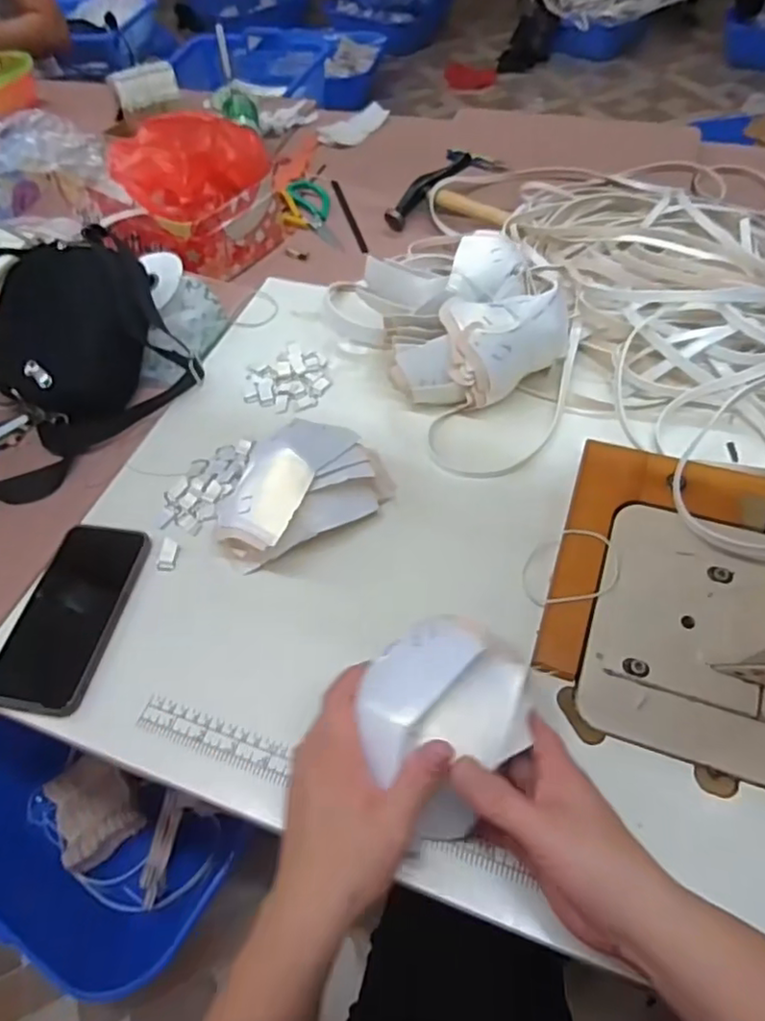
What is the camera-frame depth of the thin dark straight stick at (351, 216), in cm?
97.8
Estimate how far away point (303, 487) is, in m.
0.472
